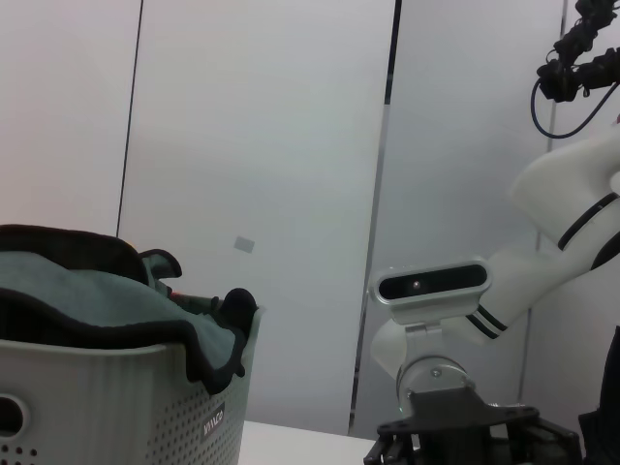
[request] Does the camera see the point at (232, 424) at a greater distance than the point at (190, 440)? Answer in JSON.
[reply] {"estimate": true}
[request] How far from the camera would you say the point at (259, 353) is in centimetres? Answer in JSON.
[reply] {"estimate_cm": 93.4}
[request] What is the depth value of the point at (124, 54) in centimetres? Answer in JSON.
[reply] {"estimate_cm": 88.6}
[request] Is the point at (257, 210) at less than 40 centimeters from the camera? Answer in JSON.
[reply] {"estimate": false}
